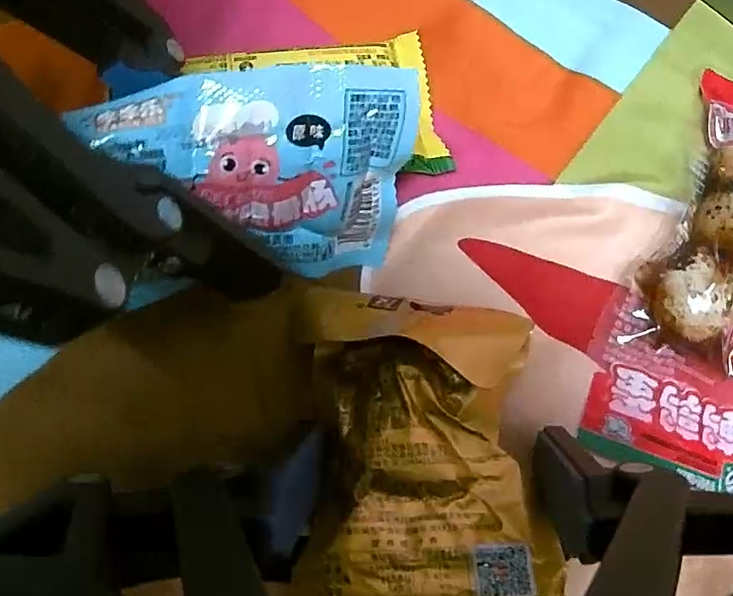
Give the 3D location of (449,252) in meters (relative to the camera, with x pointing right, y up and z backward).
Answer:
(0.025, 0.014, -0.188)

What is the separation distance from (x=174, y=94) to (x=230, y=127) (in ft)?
0.051

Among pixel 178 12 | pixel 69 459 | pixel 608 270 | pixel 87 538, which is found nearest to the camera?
pixel 87 538

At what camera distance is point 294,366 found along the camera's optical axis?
15.3 centimetres

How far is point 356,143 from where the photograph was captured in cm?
15.0

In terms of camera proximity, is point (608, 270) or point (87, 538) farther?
point (608, 270)

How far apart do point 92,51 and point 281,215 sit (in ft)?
0.207

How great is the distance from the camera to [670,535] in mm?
71

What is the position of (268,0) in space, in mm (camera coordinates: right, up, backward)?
(-37, 107, -211)

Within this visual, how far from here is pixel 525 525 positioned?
119mm

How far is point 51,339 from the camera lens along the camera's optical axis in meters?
0.097

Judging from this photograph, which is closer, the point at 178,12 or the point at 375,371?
the point at 375,371

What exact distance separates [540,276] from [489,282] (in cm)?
1.6

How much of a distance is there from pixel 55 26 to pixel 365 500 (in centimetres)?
12.8

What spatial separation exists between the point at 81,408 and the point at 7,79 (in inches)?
3.11

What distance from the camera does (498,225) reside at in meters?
0.193

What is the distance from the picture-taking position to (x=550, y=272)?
0.186m

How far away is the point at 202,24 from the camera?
0.688 feet

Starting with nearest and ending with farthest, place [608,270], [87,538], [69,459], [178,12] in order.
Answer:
[87,538] < [69,459] < [608,270] < [178,12]

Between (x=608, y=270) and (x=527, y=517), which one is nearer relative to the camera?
(x=527, y=517)

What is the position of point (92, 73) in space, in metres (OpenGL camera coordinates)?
(-0.096, 0.076, -0.196)

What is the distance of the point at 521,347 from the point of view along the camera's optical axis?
0.143 meters

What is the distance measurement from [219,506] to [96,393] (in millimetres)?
71
